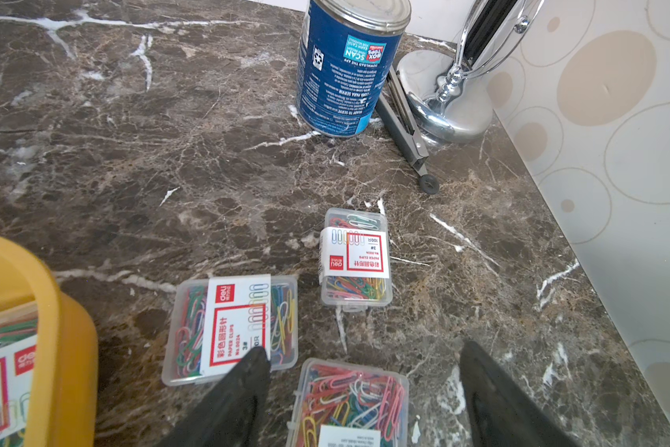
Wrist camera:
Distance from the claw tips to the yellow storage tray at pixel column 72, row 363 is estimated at 12.7 centimeters.
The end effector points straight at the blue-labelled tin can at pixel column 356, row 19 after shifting 0.8 centimeters to the left and 11.6 centimeters up.
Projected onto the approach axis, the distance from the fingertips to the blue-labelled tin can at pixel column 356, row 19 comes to 16.3 centimeters.
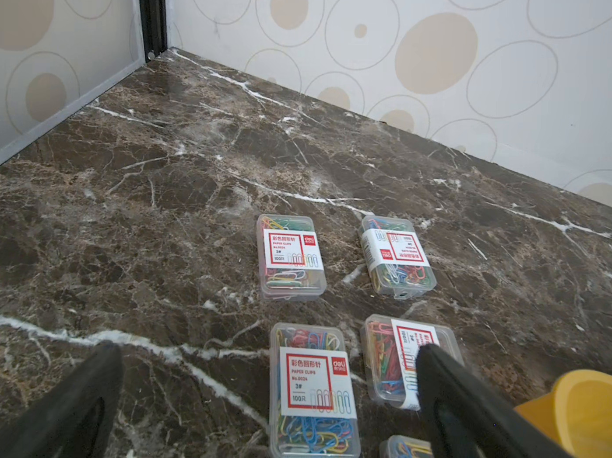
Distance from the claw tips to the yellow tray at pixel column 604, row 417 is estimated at 26.8 centimeters.
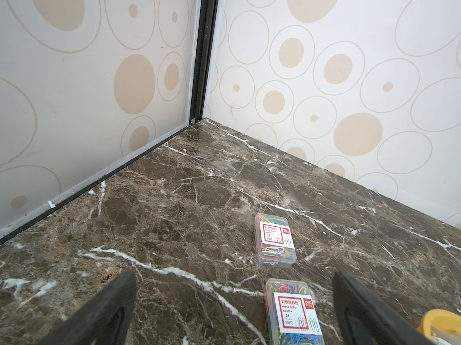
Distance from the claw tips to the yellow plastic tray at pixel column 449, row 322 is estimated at 27.0 centimeters.
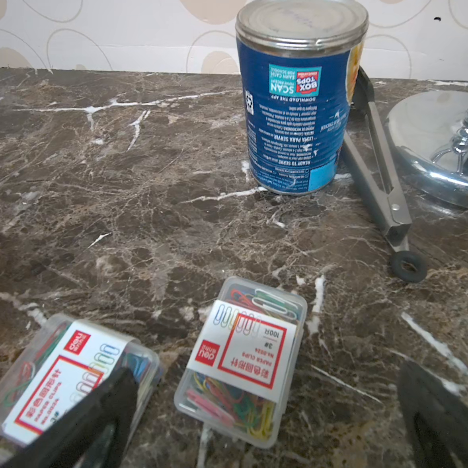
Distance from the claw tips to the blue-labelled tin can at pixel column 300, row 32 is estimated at 17.0 centimeters.
